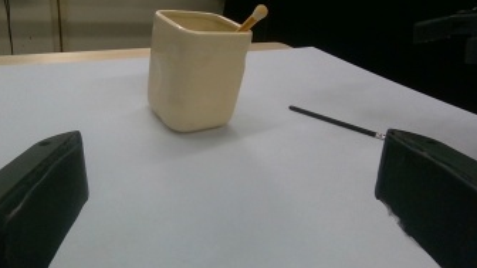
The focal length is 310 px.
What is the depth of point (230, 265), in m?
0.201
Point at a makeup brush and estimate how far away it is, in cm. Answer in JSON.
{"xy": [259, 13], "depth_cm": 29.2}
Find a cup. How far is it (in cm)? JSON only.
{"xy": [199, 48], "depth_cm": 27.4}
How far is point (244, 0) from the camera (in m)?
1.472
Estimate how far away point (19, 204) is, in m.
0.060
